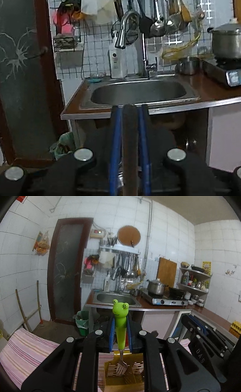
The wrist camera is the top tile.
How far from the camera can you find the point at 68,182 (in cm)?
6.8

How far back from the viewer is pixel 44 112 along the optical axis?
1.594 meters

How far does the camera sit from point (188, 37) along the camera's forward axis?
1.335 meters

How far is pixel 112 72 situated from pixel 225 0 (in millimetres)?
886

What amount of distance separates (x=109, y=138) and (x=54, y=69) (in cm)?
145.8

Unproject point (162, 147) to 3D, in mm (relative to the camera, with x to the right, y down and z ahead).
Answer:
(16, 20, 88)

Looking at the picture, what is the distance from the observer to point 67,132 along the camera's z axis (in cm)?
162.4

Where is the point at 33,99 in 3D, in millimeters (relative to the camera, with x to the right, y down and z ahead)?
(-631, 29, 1567)

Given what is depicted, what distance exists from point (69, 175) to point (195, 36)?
141.0cm

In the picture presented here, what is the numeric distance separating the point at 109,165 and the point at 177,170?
2.4cm

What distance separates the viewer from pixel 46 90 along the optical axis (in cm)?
152.5

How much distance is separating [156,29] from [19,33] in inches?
36.31

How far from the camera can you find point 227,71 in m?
0.944

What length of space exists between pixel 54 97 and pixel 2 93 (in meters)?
0.445

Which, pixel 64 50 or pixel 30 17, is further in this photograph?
pixel 30 17

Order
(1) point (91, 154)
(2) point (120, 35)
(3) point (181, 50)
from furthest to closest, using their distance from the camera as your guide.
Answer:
(3) point (181, 50), (2) point (120, 35), (1) point (91, 154)

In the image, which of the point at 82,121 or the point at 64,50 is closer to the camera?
the point at 82,121

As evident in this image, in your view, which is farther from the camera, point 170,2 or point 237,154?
point 170,2

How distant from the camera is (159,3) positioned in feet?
4.053

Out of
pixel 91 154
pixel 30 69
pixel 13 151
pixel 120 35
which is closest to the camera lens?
pixel 91 154

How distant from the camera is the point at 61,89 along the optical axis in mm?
1513

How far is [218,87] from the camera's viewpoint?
3.364 feet

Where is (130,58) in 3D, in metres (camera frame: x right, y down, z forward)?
(0.060, -0.245, 1.387)
